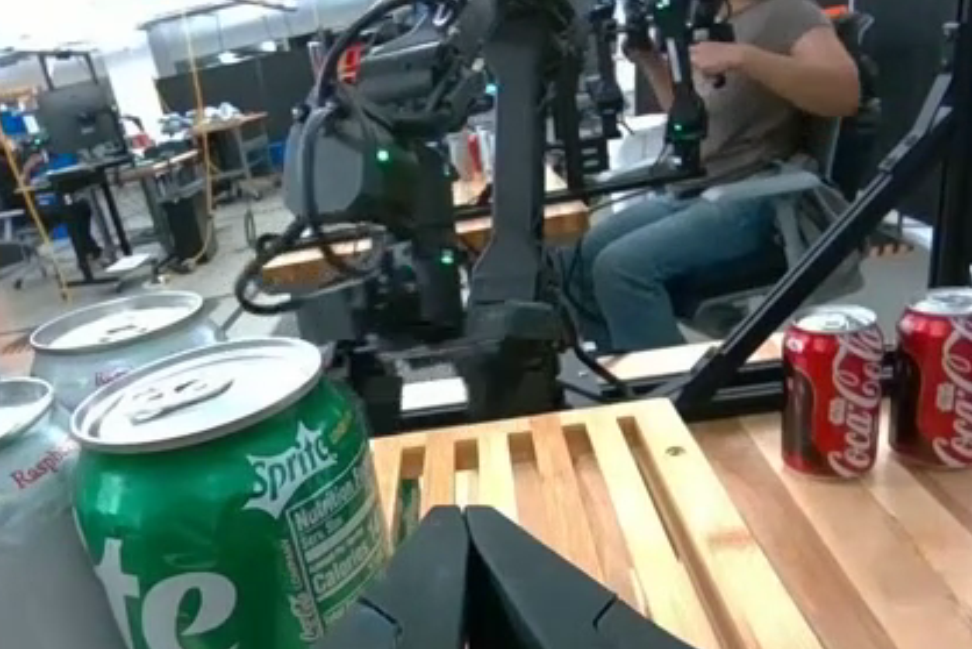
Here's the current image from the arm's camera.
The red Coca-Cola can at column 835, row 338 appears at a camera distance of 531 millimetres.
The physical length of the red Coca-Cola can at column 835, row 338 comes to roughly 127 millimetres.
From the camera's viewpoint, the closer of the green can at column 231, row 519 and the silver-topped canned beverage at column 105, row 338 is the green can.
